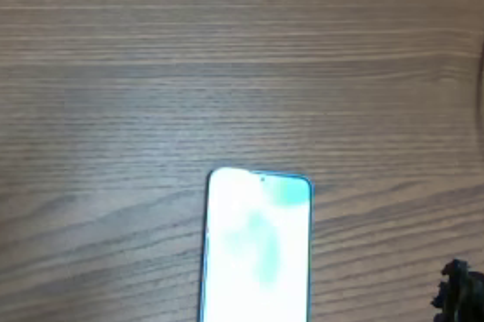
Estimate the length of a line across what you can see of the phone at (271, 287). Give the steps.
Actual size ~ 7.5 cm
Endpoints: (203, 286), (309, 289)
Size in pixels = sqrt((309 - 203)**2 + (289 - 286)**2) = 106 px
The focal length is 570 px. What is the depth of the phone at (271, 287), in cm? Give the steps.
Depth = focal length * actual size / size in pixels = 570 * 7.5 / 106 = 40.3 cm
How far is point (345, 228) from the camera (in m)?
0.416
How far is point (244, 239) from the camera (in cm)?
39.3
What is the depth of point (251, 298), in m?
0.385
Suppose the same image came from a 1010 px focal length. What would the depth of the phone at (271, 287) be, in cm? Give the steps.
Depth = focal length * actual size / size in pixels = 1010 * 7.5 / 106 = 71.5 cm
